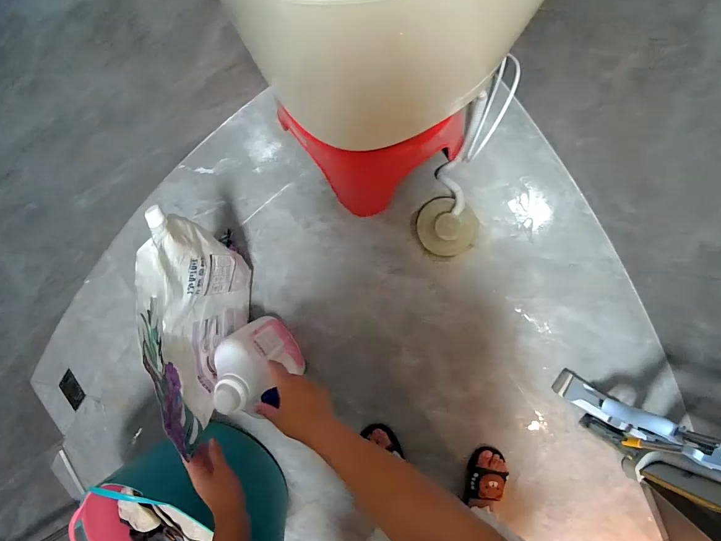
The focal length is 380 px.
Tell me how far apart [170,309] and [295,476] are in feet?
1.87

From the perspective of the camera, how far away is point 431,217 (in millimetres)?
763

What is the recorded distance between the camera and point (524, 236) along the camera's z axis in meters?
0.78

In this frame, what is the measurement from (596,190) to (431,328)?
1.571 feet

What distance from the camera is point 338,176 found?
645mm

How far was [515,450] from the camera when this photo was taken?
2.642 ft

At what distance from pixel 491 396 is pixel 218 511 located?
25.72 inches

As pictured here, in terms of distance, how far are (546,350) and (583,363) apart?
11.2cm

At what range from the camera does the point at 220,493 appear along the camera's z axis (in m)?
0.39

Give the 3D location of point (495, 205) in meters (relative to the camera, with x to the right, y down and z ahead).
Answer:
(0.282, -0.144, 0.774)

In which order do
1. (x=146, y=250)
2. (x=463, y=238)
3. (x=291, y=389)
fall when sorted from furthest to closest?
(x=463, y=238), (x=291, y=389), (x=146, y=250)

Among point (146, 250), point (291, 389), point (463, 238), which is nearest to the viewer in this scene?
point (146, 250)

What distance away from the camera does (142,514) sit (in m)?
0.53

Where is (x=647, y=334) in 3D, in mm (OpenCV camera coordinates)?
(722, 146, 758)

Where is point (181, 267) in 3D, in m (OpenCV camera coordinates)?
(-0.256, -0.012, 0.501)

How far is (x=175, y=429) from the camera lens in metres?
0.45

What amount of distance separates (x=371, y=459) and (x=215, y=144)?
731 millimetres

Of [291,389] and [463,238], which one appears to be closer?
[291,389]

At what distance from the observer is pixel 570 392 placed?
2.428ft

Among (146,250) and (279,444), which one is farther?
(279,444)

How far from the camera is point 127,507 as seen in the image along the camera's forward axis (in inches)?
21.74

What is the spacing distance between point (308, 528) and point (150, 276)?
775 millimetres
